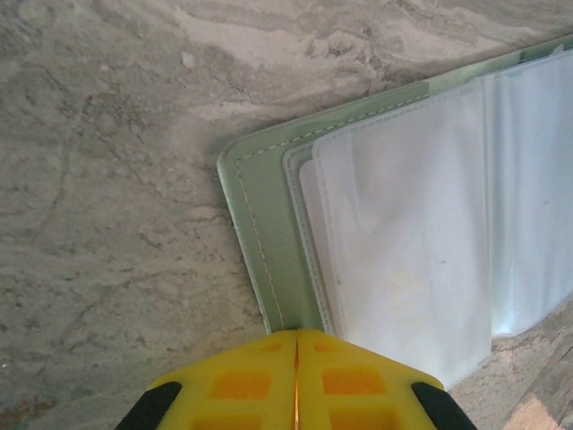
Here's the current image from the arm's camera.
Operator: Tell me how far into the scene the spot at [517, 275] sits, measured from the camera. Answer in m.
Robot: 0.132 meters, roughly.
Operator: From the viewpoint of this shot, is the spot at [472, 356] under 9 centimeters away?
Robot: No
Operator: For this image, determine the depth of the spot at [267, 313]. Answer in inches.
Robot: 3.4 inches from the camera.
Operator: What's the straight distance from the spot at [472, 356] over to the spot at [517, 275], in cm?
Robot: Around 3.5 centimeters, point to point.
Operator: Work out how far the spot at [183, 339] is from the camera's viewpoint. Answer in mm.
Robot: Approximately 80 millimeters.
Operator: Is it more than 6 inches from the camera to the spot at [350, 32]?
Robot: No
